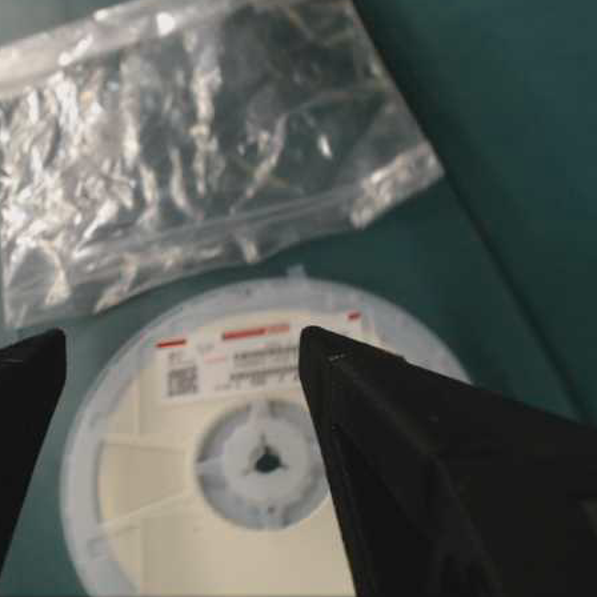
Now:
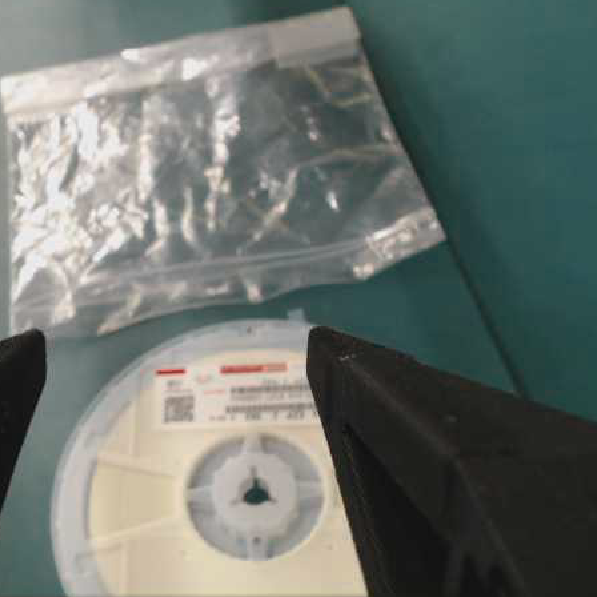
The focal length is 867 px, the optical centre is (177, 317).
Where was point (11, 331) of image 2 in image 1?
[7, 317]
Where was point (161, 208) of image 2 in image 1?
[149, 174]
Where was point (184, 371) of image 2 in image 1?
[185, 341]
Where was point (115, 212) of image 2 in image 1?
[102, 183]
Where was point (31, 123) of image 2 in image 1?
[9, 100]
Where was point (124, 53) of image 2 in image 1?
[97, 16]
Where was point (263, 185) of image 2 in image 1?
[251, 139]
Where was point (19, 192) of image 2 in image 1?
[3, 173]
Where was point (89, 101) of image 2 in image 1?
[66, 70]
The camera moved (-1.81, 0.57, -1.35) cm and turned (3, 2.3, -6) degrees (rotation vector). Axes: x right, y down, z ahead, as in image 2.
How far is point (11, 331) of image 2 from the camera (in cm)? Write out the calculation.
Match in image 1: (7, 317)
Lens distortion: small
With the camera's turn undone = (7, 317) rotated by (-3, -2.3, 6) degrees = (-31, 343)
Shift in x = -31 - 11 = -42 px
Pixels from centre = -31 - 177 = -208 px
Depth = (focal length × move right - pixels from centre × move ahead) / shift = (867 × (-1.81) - (-208) × (-1.35)) / (-42) = (-1569.27 - 280.8) / (-42) = -1850.07 / (-42) = 44.0 cm
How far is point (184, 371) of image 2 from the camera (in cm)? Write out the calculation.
Match in image 1: (185, 341)
Lens distortion: small
With the camera's turn undone = (185, 341) rotated by (-3, -2.3, 6) degrees = (145, 385)
Shift in x = 145 - 184 = -39 px
Pixels from centre = 145 - 177 = -32 px
Depth = (focal length × move right - pixels from centre × move ahead) / shift = (867 × (-1.81) - (-32) × (-1.35)) / (-39) = (-1569.27 - 43.2) / (-39) = -1612.47 / (-39) = 41.3 cm
